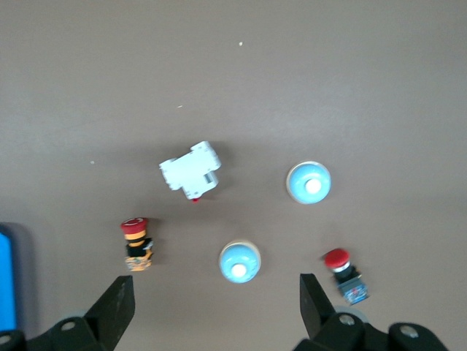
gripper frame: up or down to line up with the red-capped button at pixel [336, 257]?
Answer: Down.
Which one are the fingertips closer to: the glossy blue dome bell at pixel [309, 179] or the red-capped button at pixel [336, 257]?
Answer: The glossy blue dome bell.
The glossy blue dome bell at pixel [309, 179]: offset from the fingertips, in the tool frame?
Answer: 11.7 cm to the right, 2.8 cm up and 23.7 cm forward.
